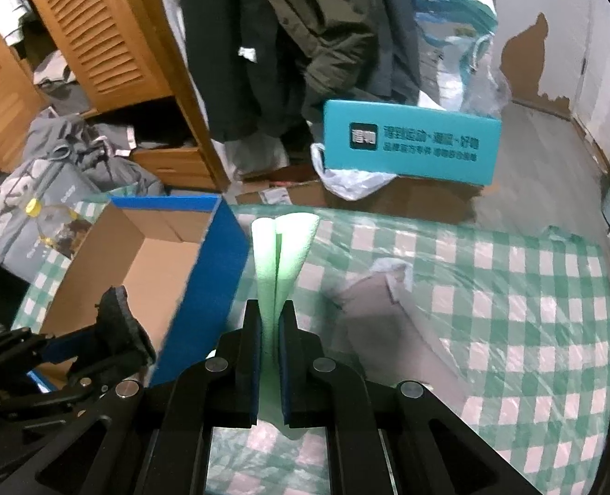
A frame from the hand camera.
point-to-point distance the spot at [286, 9]–the spot at [252, 218] (centimetres) = 43.5
the spot at [286, 9] z-depth (centimetres) = 42.6
distant one of the spot at [240, 165], the spot at [343, 268] = spot at [240, 165]
the spot at [290, 103] vs the spot at [438, 245] depth delta (centimetres) = 19.2
farther of the spot at [252, 218] and the spot at [333, 297] = spot at [252, 218]
